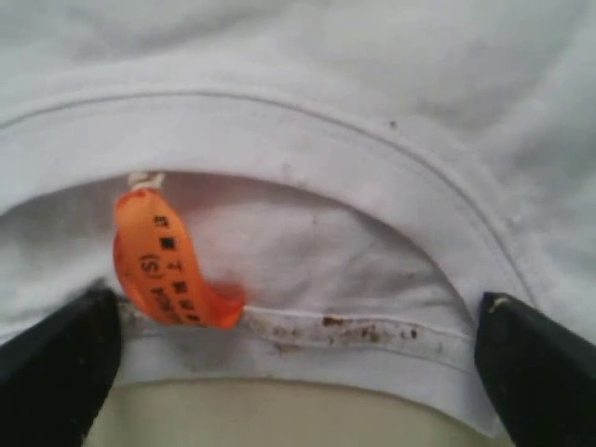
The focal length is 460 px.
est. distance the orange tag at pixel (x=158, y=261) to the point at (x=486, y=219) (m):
0.078
